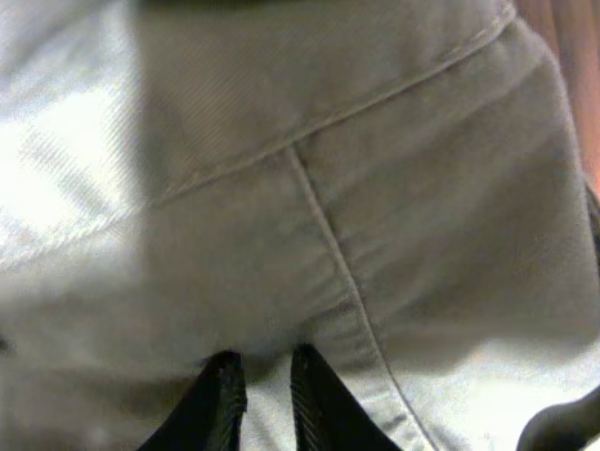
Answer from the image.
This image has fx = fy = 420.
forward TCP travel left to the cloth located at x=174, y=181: 1.0 cm
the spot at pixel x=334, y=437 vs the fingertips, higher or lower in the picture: Lower
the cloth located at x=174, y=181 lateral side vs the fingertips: Left
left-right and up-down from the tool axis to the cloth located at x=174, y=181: 1.8 cm left / 4.1 cm up
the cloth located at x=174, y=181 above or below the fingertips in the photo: Above
